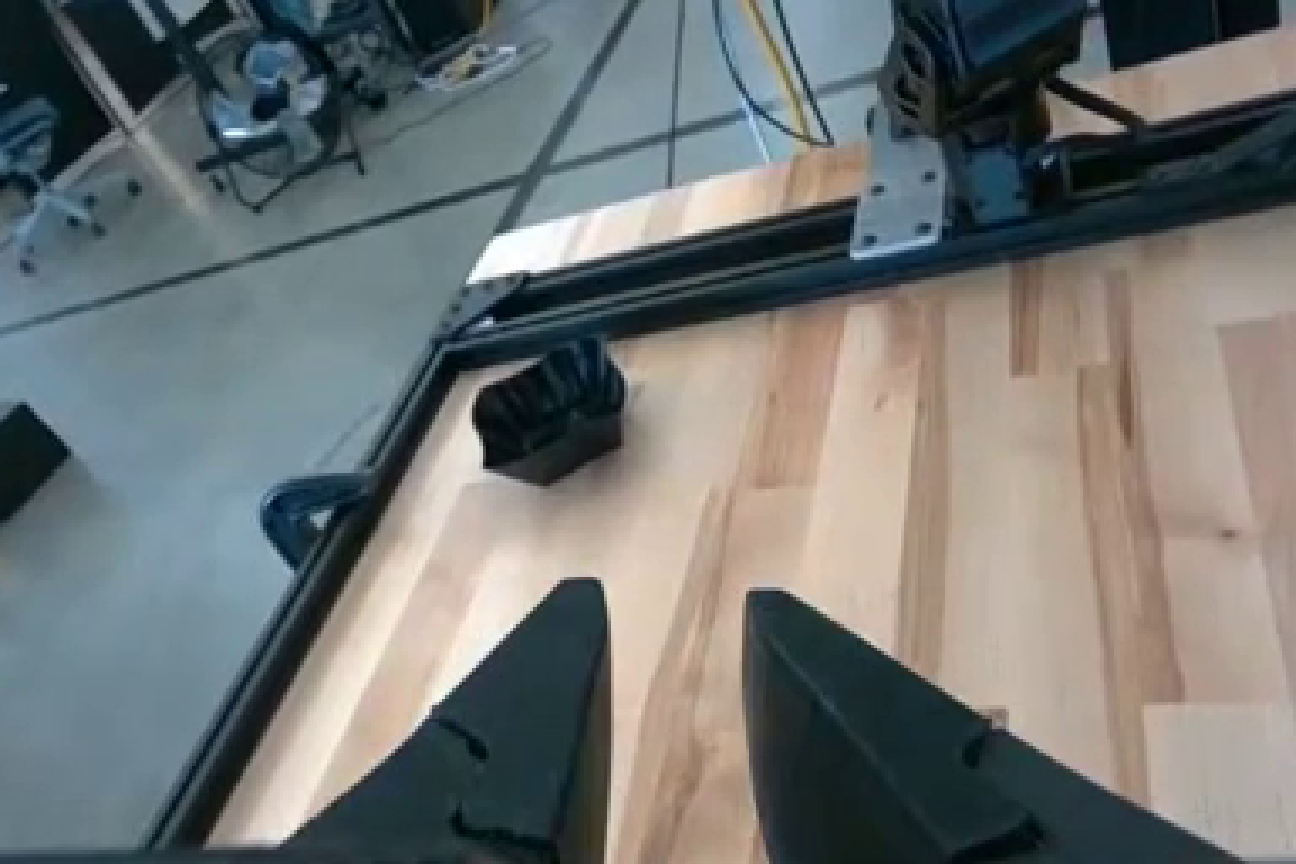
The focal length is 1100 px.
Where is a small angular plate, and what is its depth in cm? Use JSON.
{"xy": [548, 413], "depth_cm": 60.0}
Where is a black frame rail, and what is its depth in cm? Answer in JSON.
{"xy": [325, 565], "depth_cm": 61.8}
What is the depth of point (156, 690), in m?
2.105
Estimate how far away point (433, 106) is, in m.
4.041
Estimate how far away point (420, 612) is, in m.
0.573
